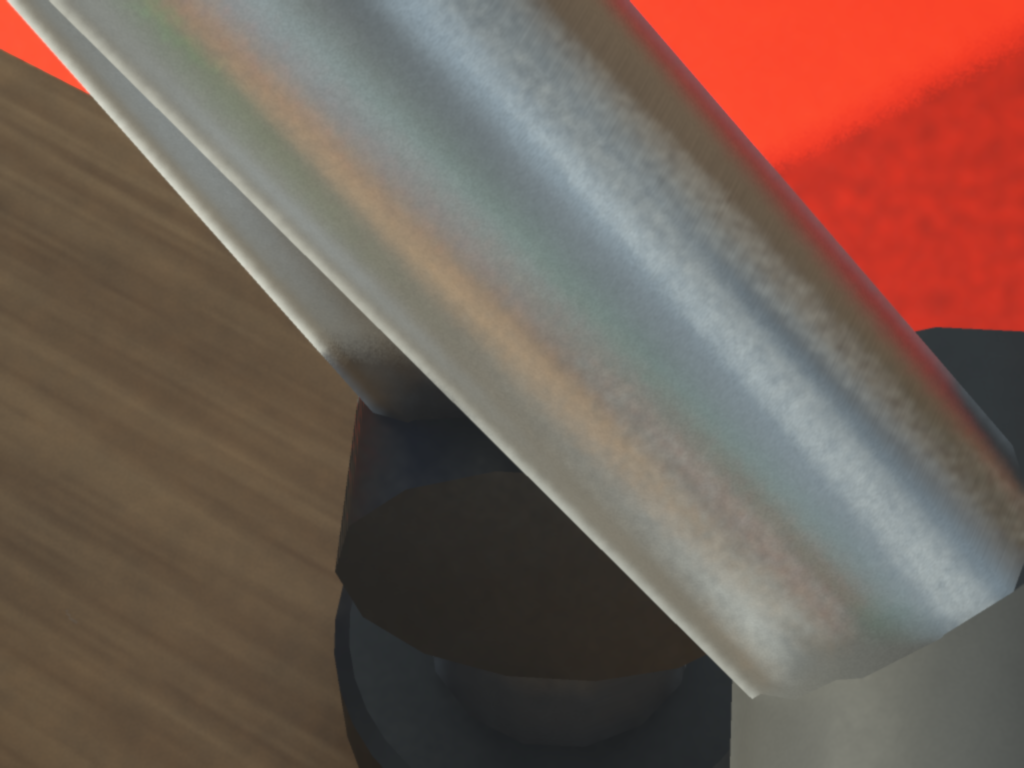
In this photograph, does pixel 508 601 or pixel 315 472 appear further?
pixel 315 472

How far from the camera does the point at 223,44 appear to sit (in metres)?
0.341

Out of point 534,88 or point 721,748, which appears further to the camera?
point 721,748

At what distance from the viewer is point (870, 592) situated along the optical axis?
1.302ft

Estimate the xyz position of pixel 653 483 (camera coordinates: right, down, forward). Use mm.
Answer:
(23, 16, 384)

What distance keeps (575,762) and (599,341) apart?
223mm

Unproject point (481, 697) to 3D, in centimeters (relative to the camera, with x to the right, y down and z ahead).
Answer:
(-0.7, 7.4, 56.4)

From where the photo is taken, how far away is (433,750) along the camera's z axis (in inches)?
22.52

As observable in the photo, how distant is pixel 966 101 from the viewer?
167.9 cm

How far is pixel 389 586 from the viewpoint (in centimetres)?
48.3

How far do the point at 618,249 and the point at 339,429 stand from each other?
1.013 feet

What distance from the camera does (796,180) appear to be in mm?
1642

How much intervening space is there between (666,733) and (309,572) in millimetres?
117

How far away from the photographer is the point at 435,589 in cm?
48.2

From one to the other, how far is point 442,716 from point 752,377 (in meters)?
0.222

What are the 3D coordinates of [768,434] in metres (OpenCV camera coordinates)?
(0.041, 0.008, 0.381)

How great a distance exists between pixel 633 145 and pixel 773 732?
0.373 ft

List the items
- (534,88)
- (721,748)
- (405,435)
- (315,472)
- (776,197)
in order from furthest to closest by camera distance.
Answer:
(315,472)
(721,748)
(405,435)
(776,197)
(534,88)

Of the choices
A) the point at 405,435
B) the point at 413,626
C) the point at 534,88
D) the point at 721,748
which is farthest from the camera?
the point at 721,748

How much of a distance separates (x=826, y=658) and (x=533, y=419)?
6.8 cm

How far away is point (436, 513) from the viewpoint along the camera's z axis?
45.7 centimetres

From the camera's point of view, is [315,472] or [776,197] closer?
[776,197]

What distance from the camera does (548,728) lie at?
565 mm
